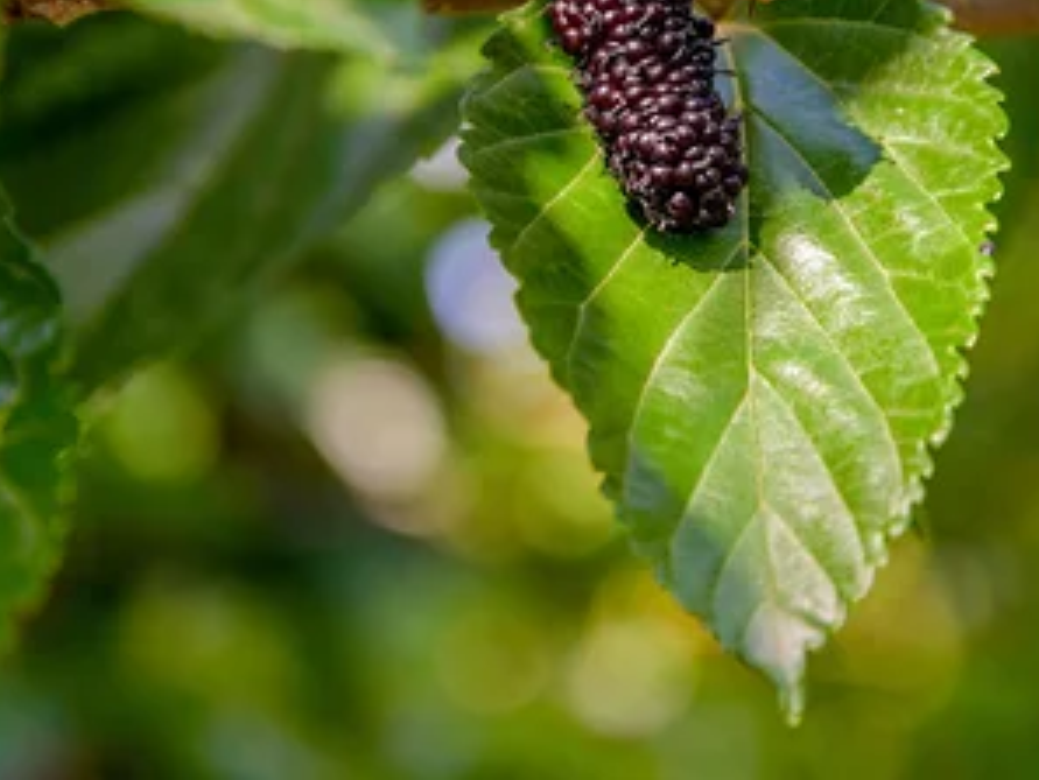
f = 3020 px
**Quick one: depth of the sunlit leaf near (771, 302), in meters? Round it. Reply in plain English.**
The sunlit leaf near (771, 302) lies at roughly 0.25 m from the camera.

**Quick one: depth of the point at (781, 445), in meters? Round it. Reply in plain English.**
The point at (781, 445) lies at roughly 0.24 m from the camera.

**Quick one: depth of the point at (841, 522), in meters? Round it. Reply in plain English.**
The point at (841, 522) lies at roughly 0.24 m from the camera.

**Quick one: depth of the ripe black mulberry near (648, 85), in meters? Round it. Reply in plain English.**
The ripe black mulberry near (648, 85) lies at roughly 0.24 m from the camera.

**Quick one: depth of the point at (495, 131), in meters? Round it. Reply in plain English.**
The point at (495, 131) lies at roughly 0.25 m from the camera.

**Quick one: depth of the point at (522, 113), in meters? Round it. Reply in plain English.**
The point at (522, 113) lies at roughly 0.25 m from the camera.

